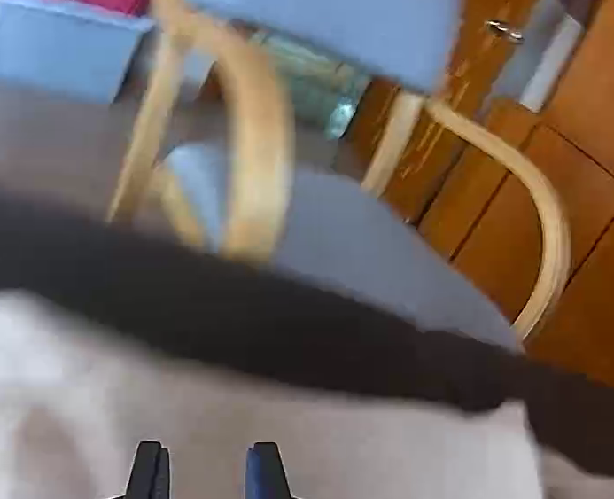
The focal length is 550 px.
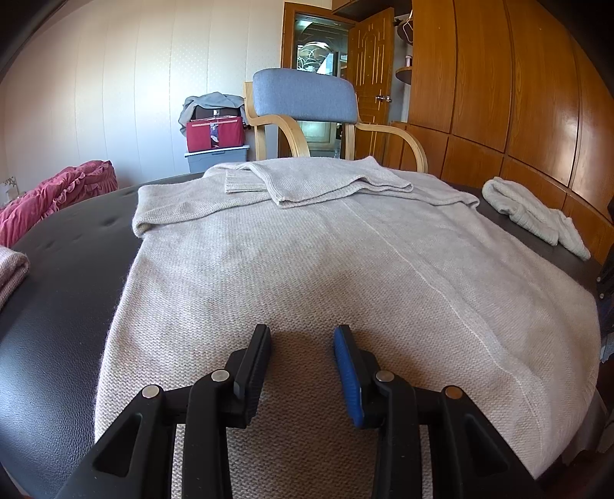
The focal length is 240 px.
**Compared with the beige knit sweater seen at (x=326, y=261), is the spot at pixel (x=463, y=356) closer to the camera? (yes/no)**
yes

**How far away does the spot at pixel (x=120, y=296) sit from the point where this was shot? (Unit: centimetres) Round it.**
around 14 cm

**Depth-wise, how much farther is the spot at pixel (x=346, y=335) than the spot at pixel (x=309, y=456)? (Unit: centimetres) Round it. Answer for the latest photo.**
around 3 cm

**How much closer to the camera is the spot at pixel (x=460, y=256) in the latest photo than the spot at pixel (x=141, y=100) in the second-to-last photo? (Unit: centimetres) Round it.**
189 cm

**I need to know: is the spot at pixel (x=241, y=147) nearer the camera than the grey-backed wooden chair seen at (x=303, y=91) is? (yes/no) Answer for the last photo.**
no

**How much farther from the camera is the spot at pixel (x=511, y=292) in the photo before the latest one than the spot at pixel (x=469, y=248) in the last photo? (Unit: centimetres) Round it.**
122 cm

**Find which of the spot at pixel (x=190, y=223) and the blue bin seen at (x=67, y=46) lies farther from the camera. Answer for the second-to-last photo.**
the blue bin seen at (x=67, y=46)

